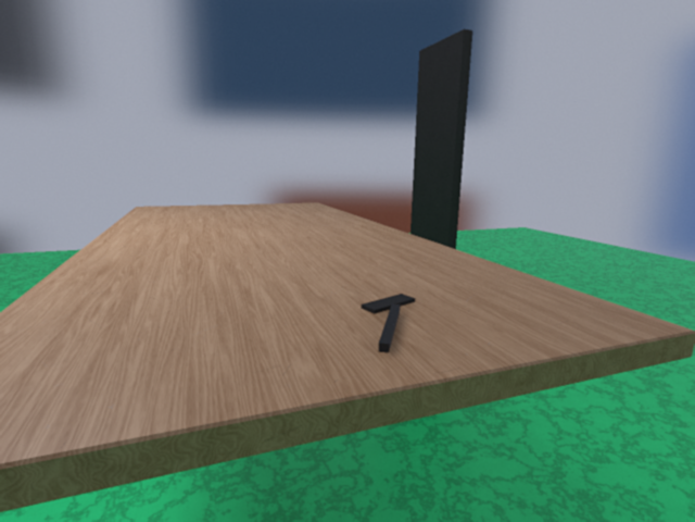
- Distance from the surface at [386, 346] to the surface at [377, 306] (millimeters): 104
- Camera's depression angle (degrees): 14
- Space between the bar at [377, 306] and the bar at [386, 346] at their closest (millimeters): 5
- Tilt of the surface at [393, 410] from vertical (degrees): 0
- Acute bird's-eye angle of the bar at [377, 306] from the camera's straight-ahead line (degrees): 51
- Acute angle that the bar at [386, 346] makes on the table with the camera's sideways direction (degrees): 78
